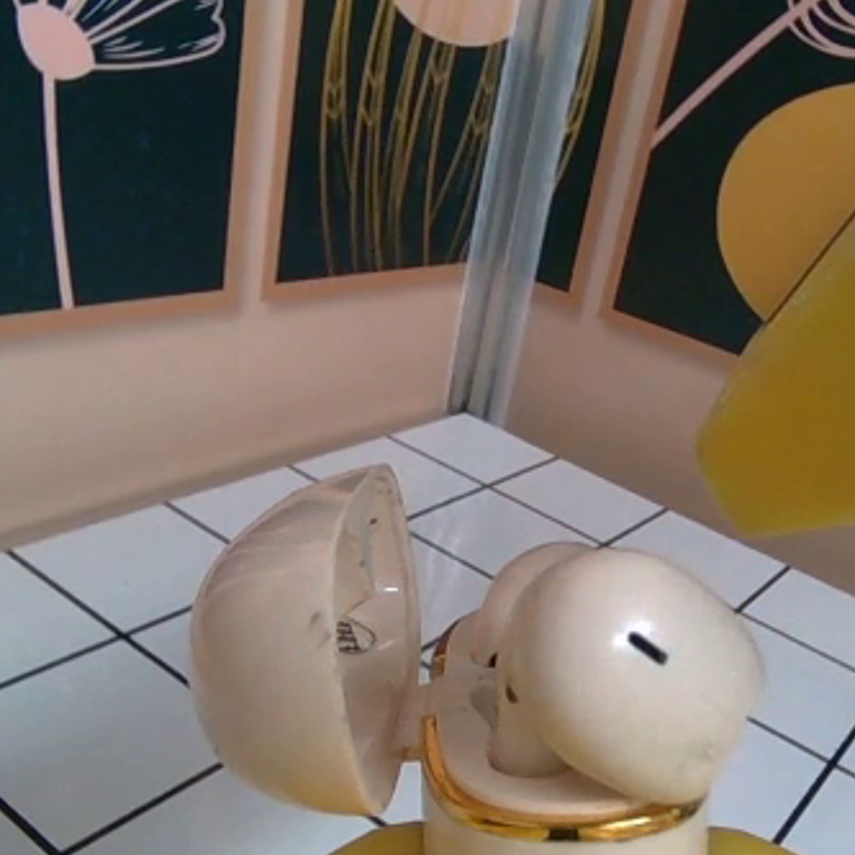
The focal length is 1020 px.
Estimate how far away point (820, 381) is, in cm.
13.6
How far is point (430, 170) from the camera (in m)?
0.76
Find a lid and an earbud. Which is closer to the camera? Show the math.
Lid: pixel (304, 640), depth ≈ 9.1 cm
Earbud: pixel (630, 671), depth ≈ 6.6 cm
Comparison: 6.6 < 9.1
Closer to the camera: earbud
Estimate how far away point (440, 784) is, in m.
0.07
